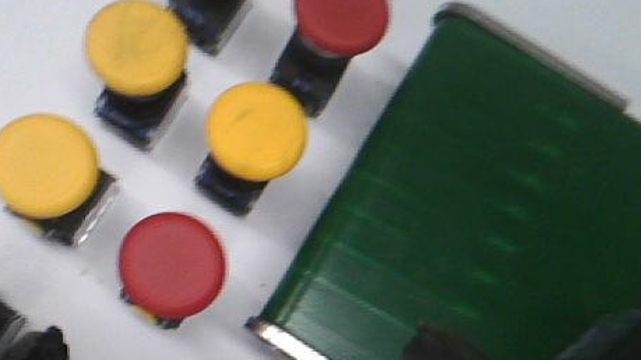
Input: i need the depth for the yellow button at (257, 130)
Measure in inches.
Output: 10.0 inches
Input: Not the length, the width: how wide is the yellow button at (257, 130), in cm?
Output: 3.7 centimeters
